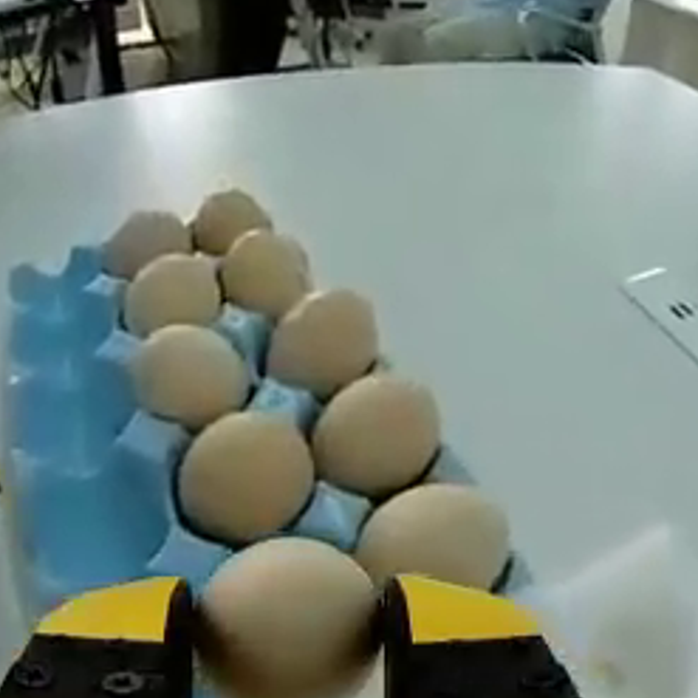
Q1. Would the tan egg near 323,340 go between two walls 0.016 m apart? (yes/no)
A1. no

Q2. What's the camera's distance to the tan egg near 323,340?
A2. The tan egg near 323,340 has a depth from the camera of 0.221 m.

